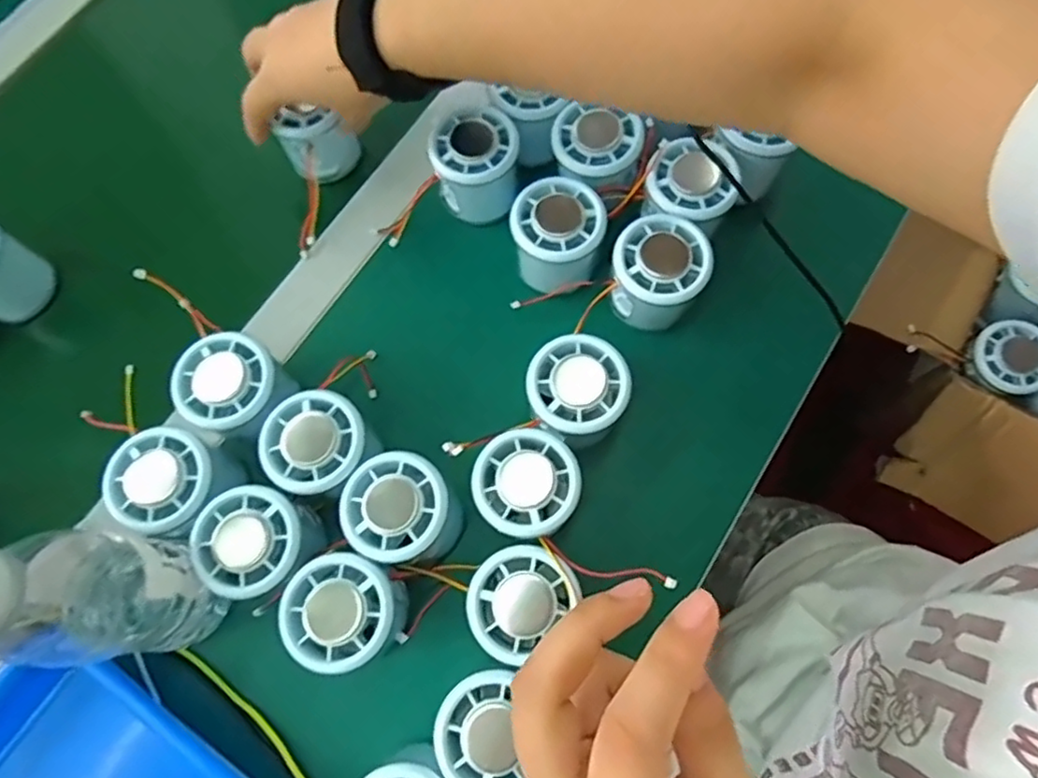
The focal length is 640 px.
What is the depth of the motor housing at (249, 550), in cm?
36.6
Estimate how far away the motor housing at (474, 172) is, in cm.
43.4
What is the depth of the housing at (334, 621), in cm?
35.2
